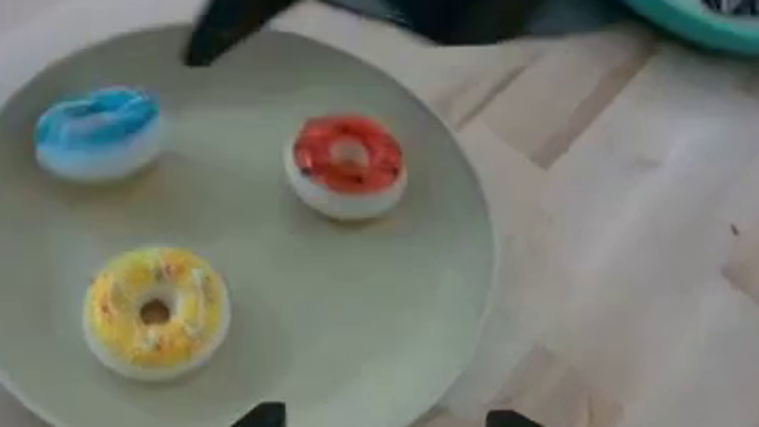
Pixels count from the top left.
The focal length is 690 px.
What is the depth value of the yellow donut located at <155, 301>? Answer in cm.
25.4
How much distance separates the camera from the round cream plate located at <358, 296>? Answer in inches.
11.0
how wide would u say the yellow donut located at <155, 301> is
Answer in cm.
5.0
